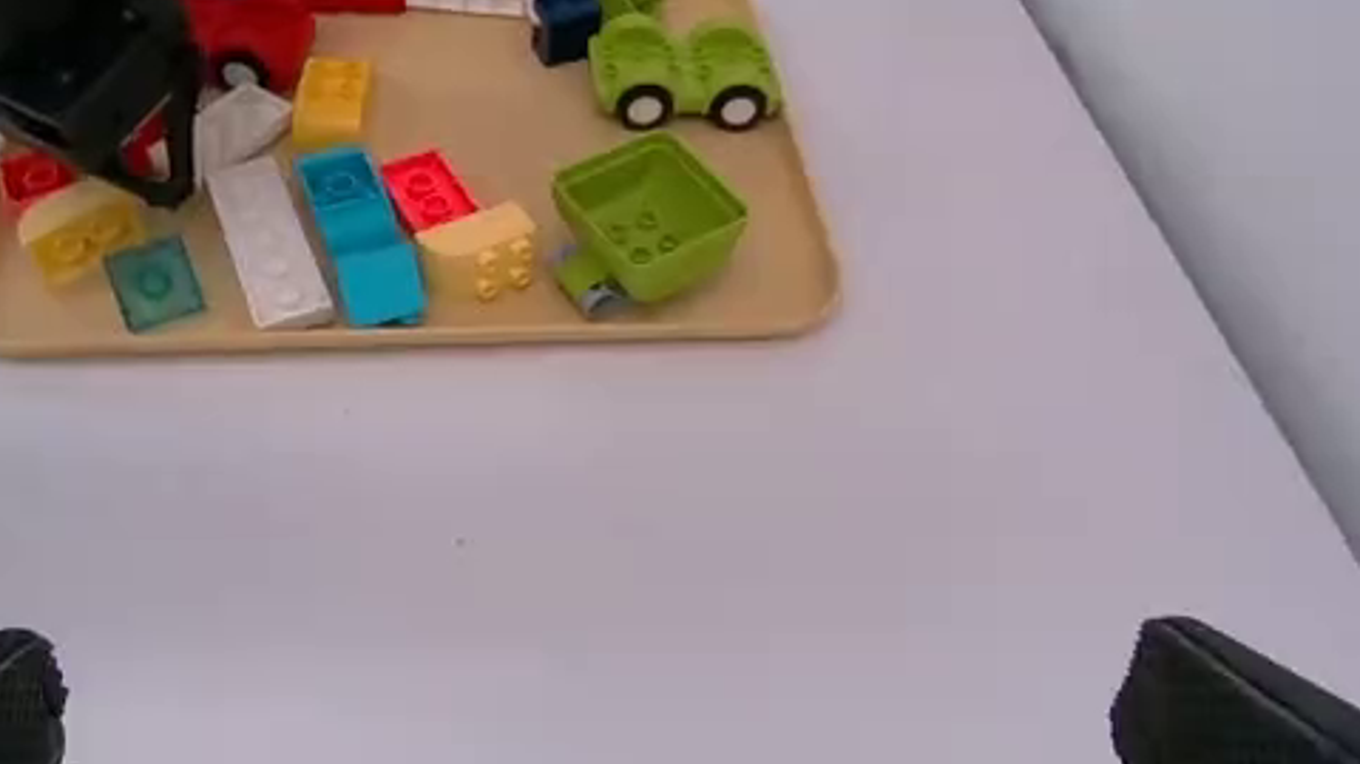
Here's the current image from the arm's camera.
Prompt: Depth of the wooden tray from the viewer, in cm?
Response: 54.2 cm

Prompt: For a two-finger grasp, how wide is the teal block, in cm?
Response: 3.3 cm

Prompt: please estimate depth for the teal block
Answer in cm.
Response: 46.3 cm

